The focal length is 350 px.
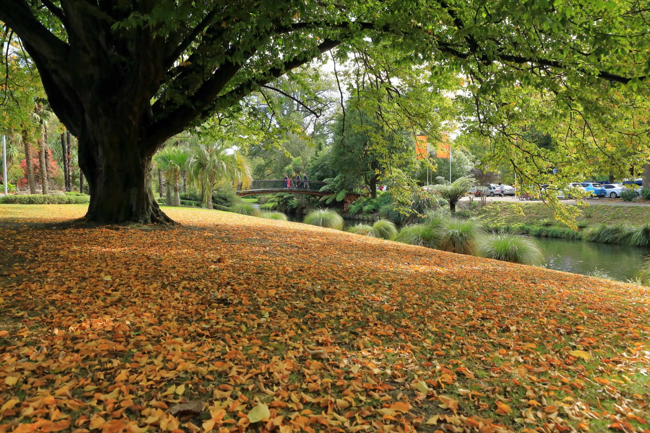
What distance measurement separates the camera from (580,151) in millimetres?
6867

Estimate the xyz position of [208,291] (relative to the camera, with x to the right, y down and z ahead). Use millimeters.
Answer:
(-1273, 821, 3875)

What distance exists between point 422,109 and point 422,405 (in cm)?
819

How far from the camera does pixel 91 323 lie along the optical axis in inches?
114

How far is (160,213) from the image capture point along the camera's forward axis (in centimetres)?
862

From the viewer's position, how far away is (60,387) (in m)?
2.08

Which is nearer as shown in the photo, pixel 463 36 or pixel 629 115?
pixel 463 36

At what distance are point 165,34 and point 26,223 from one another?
243 inches

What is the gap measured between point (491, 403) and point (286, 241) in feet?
19.7

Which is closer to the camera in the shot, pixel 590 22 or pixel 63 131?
pixel 590 22

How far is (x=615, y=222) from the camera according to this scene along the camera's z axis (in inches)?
752

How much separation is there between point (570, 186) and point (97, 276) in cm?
888

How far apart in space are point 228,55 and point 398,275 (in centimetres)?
428

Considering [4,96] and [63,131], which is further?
[63,131]

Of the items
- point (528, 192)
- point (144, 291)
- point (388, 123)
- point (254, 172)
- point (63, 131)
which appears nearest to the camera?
point (144, 291)

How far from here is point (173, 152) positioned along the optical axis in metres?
19.9

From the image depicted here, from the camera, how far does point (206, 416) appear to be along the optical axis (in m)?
1.96

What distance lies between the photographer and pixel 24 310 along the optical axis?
3068 millimetres

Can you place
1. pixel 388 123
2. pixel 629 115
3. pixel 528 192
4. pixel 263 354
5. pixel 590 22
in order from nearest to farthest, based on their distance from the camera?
pixel 263 354 → pixel 590 22 → pixel 629 115 → pixel 528 192 → pixel 388 123

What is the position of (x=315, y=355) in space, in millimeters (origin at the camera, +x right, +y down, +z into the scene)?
(-74, 1063, 2713)

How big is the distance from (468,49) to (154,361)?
5939 millimetres

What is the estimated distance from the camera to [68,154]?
27844 millimetres

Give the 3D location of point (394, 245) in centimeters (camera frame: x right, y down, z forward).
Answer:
(182, 76, 938)
